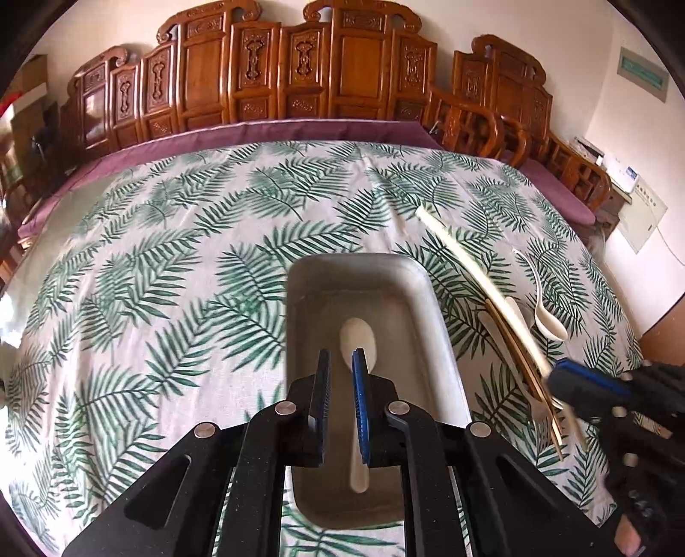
[request] For the log: distance between the spot at 544,166 and the spot at 243,208, in inches? A rough figure will do. Tell me briefly.
[reply] Looks like 65 in.
[request] I need to know: is the spot at 243,208 nearer the camera than the spot at 489,419 is? Yes or no?
[reply] no
[request] What is the depth value of the spot at 260,388, in inches? A rough figure will do. Tell me briefly.
[reply] 8 in.
[request] Any idea how far the spot at 427,79 is from the spot at 275,166, in inches? A rough figure will do. Tell me briefly.
[reply] I get 40 in.
[request] Note to self: check how much farther the spot at 544,166 is from the camera than the spot at 514,287. [inches] A rough figure will do. Tell me briefly.
[reply] Roughly 31 in farther from the camera.
[request] What's the z-distance of the spot at 275,166 from the camera, in inches? A rough figure will do. Tell me briefly.
[reply] Maybe 17 in.
[request] How far apart, point to point, are the spot at 260,388 and the spot at 489,419, in inches? A rough figure will do. Tell me briefly.
[reply] approx 8 in
